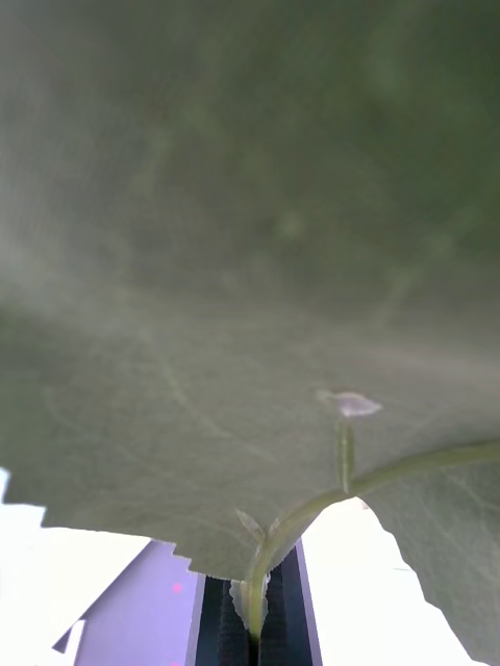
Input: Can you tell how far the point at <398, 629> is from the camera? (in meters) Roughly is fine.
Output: Maybe 0.37m.
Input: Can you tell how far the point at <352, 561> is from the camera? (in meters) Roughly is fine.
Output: Maybe 0.46m.
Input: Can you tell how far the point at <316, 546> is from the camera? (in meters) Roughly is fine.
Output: Maybe 0.52m.
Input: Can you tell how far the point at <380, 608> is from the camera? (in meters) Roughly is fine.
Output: Maybe 0.40m.
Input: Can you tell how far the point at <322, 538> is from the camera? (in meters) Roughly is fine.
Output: Maybe 0.52m.
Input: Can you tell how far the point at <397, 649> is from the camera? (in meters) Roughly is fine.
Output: Maybe 0.36m.
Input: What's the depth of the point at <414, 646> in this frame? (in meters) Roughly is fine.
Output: I'd say 0.35m.
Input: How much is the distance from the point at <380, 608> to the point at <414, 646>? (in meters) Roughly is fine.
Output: They're about 0.05m apart.
